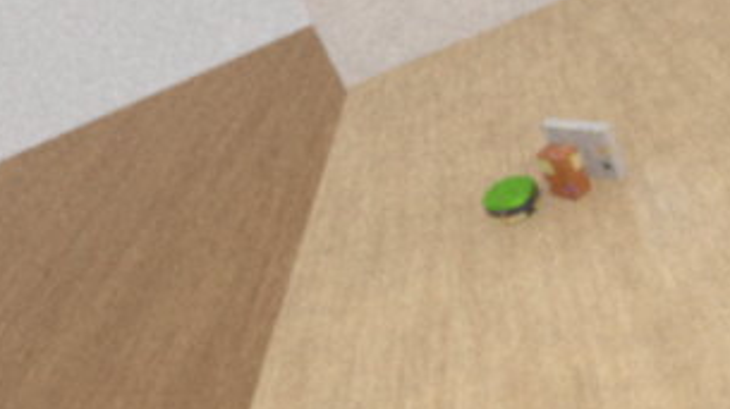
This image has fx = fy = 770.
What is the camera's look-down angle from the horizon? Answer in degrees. 26 deg
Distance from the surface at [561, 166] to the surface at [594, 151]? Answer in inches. 2.5 in
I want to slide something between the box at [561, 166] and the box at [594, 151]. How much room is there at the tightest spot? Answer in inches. 0.9 in
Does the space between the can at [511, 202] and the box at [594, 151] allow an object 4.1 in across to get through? no
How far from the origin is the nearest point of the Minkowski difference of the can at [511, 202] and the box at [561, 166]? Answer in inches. 0.5 in
